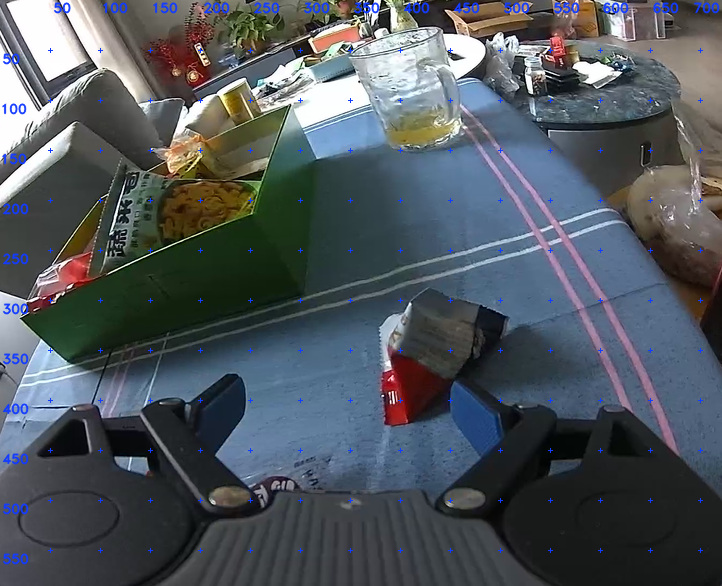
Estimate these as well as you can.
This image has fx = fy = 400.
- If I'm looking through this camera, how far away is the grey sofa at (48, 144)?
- 48.2 centimetres.
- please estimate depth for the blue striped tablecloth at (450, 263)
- 22.9 centimetres.
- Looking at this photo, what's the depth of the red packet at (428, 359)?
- 16.4 centimetres.
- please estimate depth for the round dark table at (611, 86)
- 67.0 centimetres.
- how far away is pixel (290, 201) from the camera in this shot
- 27.7 centimetres.
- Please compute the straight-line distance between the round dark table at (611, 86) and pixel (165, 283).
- 92.8 centimetres.
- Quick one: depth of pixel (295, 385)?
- 20.6 centimetres.
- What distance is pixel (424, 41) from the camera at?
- 26.3 centimetres.
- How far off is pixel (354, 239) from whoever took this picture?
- 27.7 centimetres.
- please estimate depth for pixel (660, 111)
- 56.5 centimetres.
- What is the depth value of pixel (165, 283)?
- 24.0 centimetres.
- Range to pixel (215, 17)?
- 186.4 centimetres.
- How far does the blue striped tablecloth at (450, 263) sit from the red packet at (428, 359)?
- 8.3 centimetres.
